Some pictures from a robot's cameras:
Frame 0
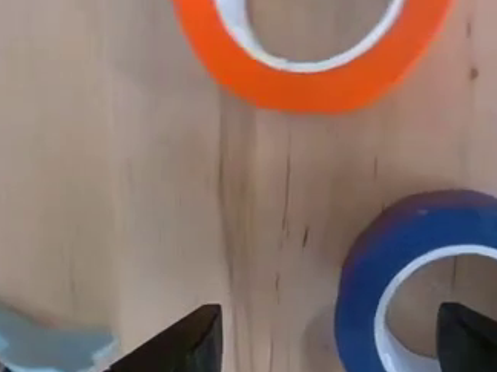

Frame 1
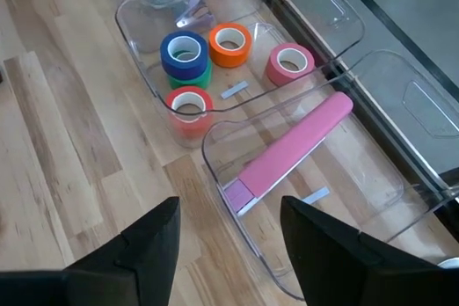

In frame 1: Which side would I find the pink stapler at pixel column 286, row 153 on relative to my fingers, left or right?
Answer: right
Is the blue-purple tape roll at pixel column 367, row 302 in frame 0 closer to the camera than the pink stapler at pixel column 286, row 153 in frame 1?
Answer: Yes
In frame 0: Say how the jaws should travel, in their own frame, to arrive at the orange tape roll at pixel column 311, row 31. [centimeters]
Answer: 0.5 to the left, 6.1 up and 4.7 forward
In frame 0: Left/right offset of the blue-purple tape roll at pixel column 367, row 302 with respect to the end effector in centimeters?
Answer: 0.8 to the right
